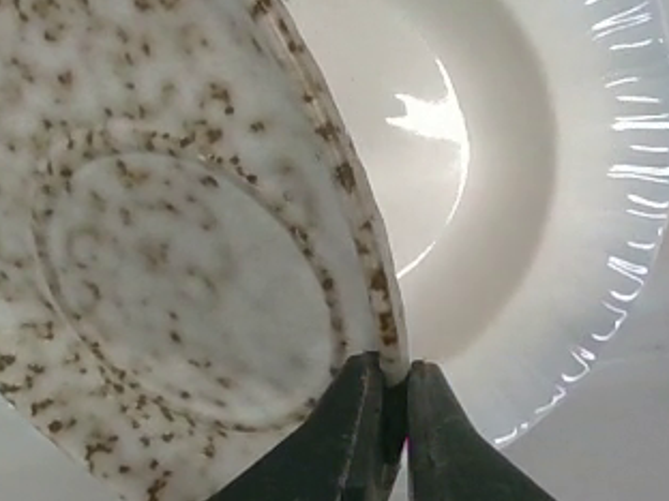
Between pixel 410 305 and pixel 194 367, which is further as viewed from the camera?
pixel 410 305

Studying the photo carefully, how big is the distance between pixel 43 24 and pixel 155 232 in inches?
1.62

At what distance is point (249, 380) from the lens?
0.172 metres

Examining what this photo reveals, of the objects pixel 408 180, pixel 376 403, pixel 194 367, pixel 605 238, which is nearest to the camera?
pixel 376 403

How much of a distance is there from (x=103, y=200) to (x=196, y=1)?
5.2 centimetres

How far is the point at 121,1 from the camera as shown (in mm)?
131

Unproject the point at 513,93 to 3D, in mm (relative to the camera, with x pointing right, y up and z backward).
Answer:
(43, 38, -202)

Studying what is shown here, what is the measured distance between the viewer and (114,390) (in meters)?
0.187

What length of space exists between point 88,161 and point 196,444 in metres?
0.065

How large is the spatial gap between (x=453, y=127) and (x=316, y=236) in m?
0.089

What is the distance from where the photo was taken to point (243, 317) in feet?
0.538

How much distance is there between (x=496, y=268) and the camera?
0.220 metres

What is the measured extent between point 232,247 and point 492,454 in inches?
2.91

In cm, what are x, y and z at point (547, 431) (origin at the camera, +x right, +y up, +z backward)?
(7.4, -6.3, -28.7)

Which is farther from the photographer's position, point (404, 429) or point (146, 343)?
point (146, 343)

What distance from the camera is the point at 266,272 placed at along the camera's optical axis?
15.5 centimetres

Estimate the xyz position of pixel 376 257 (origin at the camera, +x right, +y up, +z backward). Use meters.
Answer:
(0.007, -0.001, -0.131)

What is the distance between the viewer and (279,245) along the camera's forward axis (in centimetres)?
15.0

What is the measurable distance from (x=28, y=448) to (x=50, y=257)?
0.390 ft

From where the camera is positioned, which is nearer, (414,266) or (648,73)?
(648,73)

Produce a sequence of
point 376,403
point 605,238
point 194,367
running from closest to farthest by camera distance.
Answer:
point 376,403 → point 194,367 → point 605,238

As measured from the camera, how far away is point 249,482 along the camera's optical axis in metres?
0.090

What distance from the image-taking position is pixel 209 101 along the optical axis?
0.443ft
